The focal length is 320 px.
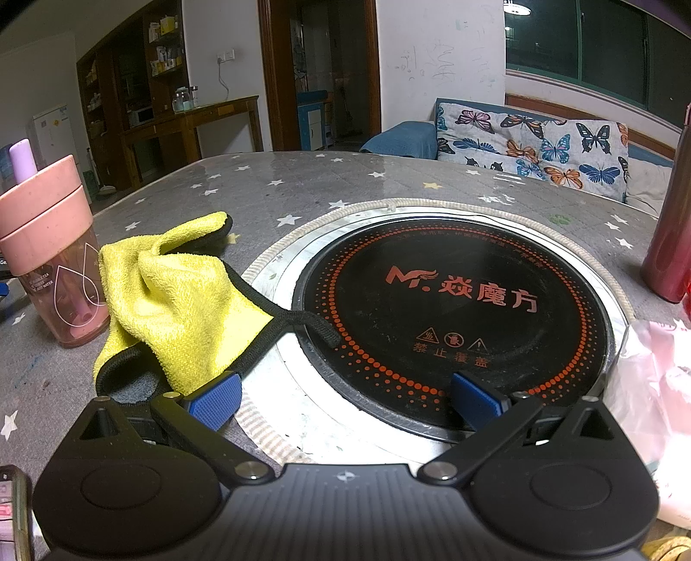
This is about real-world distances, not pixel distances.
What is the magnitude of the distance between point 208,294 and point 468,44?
2086 millimetres

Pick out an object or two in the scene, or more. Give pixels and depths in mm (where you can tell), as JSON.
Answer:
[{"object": "butterfly-print sofa", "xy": [531, 143], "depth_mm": 1356}, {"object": "pink lidded tumbler", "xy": [56, 258]}, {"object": "pink-white plastic bag", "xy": [656, 388]}, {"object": "dark red bottle", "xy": [669, 233]}, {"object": "round cooktop", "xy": [454, 319], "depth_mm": 199}, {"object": "crumpled yellow cloth", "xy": [172, 297], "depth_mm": 153}]

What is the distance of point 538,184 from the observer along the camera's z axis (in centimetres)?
40.6

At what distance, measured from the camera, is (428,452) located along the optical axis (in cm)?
13.1

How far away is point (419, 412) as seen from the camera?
0.486 feet

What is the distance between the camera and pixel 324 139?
3365 mm

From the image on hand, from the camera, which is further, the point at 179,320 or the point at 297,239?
the point at 297,239

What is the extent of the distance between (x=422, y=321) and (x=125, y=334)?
0.606 feet

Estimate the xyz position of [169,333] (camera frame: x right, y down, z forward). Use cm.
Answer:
(-8.3, 1.6, 13.4)

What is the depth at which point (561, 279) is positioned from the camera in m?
0.226

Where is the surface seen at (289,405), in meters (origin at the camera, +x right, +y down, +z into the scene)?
(-0.029, 0.054, 0.156)

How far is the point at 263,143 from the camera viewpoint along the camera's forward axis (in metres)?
2.287

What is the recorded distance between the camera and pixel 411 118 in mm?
1788

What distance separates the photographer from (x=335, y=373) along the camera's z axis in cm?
17.1

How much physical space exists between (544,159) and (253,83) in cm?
208.7

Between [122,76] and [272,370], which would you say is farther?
[122,76]

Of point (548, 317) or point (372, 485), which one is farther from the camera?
point (548, 317)

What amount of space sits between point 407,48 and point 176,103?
178.2cm
